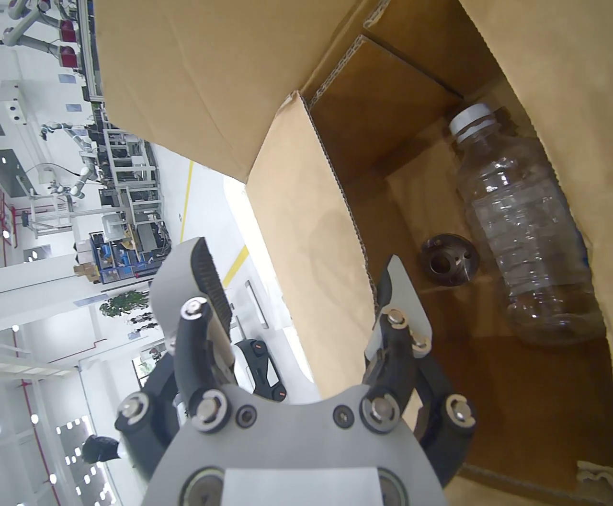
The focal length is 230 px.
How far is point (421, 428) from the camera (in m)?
0.070
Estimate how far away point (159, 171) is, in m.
4.098
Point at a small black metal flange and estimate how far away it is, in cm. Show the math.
Pixel: (450, 258)
Edge pixels: (449, 234), (449, 286)
Apparent size = 286 − 234 = 52 px
True size ≈ 5.3 cm
Distance = focal length × true size / apparent size = 230 × 5.3 / 52 = 23.4 cm
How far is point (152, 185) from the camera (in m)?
4.249
